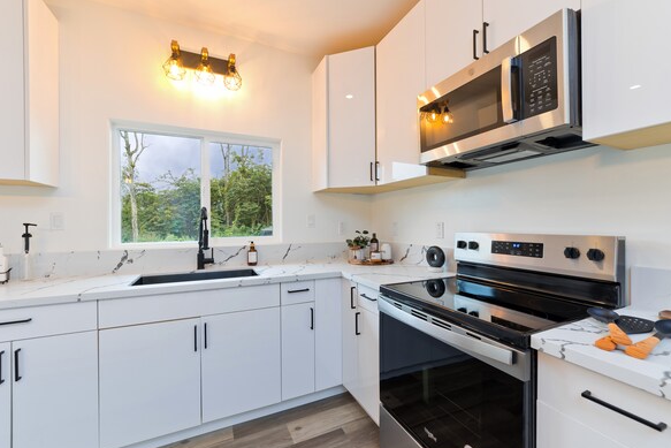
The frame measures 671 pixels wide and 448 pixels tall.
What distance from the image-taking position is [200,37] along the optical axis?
2.25m

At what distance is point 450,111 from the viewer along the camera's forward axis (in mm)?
1449

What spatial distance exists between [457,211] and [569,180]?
65 centimetres

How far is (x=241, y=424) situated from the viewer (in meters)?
1.83

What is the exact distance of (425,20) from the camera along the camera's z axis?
1656mm

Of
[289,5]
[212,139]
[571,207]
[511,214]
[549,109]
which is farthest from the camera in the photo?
[212,139]

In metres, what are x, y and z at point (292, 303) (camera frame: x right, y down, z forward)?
(-0.27, 0.50, 1.90)

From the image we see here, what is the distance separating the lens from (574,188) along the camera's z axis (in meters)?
1.30

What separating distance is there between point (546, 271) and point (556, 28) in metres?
0.94

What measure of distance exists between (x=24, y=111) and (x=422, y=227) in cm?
239

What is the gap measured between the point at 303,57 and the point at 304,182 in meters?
1.06

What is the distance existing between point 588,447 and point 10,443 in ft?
7.18

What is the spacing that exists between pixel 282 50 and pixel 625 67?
2.28 m

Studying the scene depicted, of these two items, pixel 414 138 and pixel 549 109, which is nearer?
pixel 549 109

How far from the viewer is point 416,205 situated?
225 cm

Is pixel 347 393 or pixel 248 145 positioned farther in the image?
pixel 248 145

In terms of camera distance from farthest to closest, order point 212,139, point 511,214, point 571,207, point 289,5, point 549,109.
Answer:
1. point 212,139
2. point 289,5
3. point 511,214
4. point 571,207
5. point 549,109

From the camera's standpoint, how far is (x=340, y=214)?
268 cm

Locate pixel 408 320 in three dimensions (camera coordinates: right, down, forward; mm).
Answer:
(319, 423, 1305)

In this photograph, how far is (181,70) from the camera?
7.10ft

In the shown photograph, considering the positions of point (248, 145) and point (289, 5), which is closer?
point (289, 5)

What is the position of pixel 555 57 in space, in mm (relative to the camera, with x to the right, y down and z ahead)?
(752, -569, 1012)

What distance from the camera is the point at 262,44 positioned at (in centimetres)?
242
